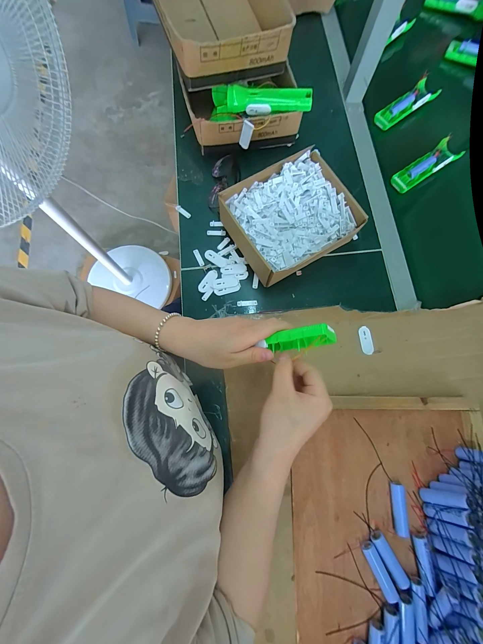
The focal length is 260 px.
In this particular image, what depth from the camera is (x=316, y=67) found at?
23.23 inches

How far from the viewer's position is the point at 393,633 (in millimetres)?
331

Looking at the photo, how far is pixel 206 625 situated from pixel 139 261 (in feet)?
3.843

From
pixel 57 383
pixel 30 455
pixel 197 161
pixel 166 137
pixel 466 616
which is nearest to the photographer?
pixel 30 455

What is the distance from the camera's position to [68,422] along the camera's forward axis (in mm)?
187

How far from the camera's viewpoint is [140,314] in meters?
0.366

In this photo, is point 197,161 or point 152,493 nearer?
point 152,493

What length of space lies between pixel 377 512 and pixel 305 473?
118mm

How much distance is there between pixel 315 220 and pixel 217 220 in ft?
0.633

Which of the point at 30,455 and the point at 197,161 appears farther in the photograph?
the point at 197,161

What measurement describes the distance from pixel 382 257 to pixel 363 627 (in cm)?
56.6

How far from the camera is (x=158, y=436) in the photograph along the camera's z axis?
0.805 ft

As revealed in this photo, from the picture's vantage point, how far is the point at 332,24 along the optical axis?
641mm

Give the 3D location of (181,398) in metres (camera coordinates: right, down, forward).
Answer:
(-0.072, 0.092, 0.305)

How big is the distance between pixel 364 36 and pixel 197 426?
753 millimetres

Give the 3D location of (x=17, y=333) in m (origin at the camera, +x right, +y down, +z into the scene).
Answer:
(-0.188, 0.010, 0.214)

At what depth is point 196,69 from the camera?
0.459 metres

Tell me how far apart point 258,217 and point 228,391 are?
0.319 meters

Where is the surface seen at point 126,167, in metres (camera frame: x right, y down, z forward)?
(-0.653, -0.876, 1.452)

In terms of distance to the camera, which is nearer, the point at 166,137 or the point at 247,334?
the point at 247,334

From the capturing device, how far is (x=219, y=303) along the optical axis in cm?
48.3

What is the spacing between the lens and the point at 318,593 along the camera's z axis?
353 millimetres

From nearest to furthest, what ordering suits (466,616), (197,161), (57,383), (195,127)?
1. (57,383)
2. (466,616)
3. (195,127)
4. (197,161)
